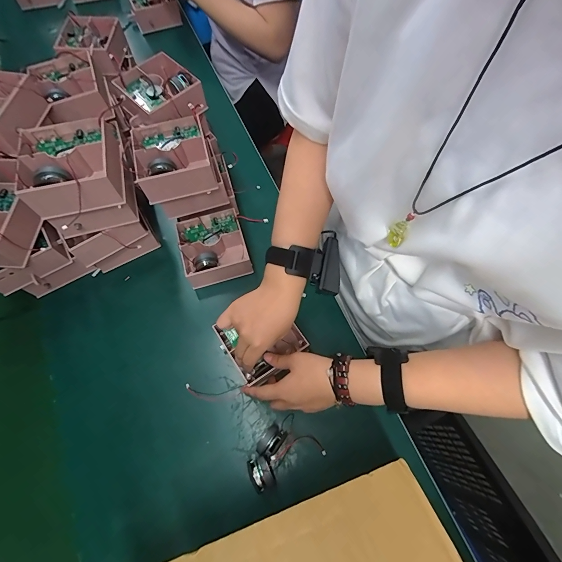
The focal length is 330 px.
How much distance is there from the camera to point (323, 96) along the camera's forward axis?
1.007 feet

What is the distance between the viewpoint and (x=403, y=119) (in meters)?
0.23

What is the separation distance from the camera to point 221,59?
86.0cm

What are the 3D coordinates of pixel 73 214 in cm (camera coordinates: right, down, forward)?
(-26.0, -8.4, 40.8)

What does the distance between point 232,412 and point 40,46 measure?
94.4 centimetres

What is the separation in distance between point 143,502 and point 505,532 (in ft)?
2.82

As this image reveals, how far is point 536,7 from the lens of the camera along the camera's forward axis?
6.01 inches

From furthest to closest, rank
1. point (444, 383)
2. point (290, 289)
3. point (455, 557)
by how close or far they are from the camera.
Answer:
point (290, 289) > point (444, 383) > point (455, 557)

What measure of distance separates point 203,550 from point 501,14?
1.389ft

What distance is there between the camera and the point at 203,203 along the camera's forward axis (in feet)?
1.72

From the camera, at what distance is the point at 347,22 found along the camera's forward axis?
0.24m

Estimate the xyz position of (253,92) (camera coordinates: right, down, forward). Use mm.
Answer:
(-72, -502, 872)

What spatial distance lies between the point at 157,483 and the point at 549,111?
1.733 ft

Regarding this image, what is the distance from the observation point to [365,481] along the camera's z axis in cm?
30.6

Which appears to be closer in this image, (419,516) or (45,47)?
(419,516)

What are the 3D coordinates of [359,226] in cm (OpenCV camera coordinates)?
(7.6, -5.3, 31.7)

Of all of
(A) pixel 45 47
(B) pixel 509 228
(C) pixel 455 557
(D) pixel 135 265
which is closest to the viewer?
(B) pixel 509 228

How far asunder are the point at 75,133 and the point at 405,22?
1.300 ft

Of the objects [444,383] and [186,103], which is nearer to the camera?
[444,383]

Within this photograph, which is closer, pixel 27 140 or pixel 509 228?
pixel 509 228

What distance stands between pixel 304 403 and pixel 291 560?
150mm

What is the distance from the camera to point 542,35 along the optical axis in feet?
0.51

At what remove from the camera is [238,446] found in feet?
1.46
